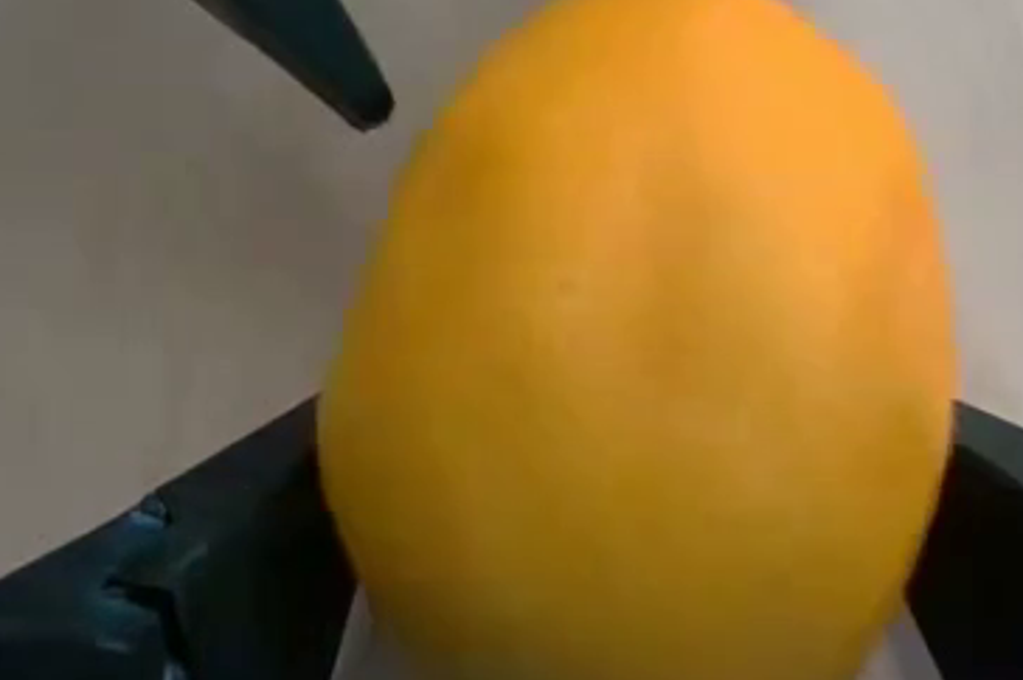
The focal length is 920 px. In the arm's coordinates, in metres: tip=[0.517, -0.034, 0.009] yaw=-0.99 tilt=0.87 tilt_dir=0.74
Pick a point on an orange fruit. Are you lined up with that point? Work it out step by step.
Orange fruit: at (642, 361)
Where the gripper would land, going straight down: (608, 427)
Error right in the picture ≈ 0.006 m
Error up in the picture ≈ -0.009 m (as if seen from straight overhead; perspective puts the point's pixel above the landing spot)
Picture right, in the arm's axes = (cos(yaw), sin(yaw)) = (cos(-0.99), sin(-0.99)) = (0.549, -0.836)
Picture up, in the arm's axes = (-sin(yaw), cos(yaw)) = (0.836, 0.549)
Move = error right × picture right + error up × picture up = 0.006 × (0.549, -0.836) + (-0.009) × (0.836, 0.549) = (-0.004, -0.010) m
New position = tip + move = (0.517, -0.034) + (-0.004, -0.010) = (0.513, -0.044) m
Length of the move = √((-0.004)² + (-0.010)²) = 0.011 m
Lined up (within 0.02 m)? 0.011 < 0.02, so yes
